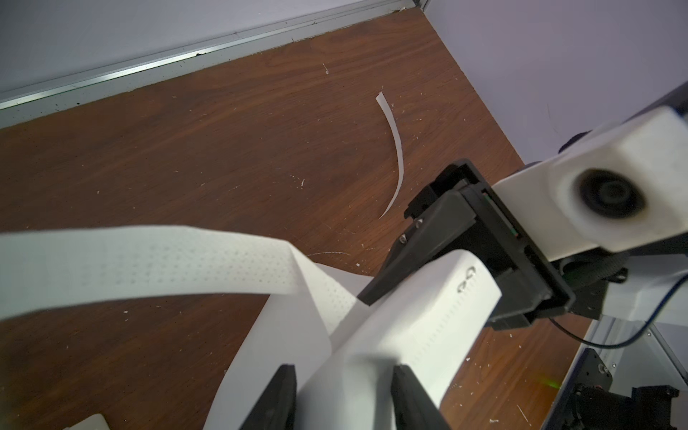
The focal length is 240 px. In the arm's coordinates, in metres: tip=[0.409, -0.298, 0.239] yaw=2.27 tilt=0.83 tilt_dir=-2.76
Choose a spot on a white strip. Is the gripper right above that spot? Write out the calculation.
White strip: pixel (381, 99)
Spot straight below the gripper: (284, 332)
Gap right in the image: about 0.141 m
Gap up in the image: about 0.361 m
Image right, in the arm's axes = (cos(yaw), sin(yaw)) = (cos(2.27), sin(2.27)) = (-0.644, 0.765)
Image up, in the arm's axes = (-sin(yaw), cos(yaw)) = (-0.765, -0.644)
Move = gap right * image right + gap up * image up = 0.141 * (-0.644, 0.765) + 0.361 * (-0.765, -0.644) = (-0.367, -0.125) m
New position = tip + move = (0.409, -0.298) + (-0.367, -0.125) = (0.042, -0.423) m
Length of the move = sqrt((-0.367)^2 + (-0.125)^2) = 0.388 m
Lined up (within 0.02 m)? 0.388 >= 0.02, so no
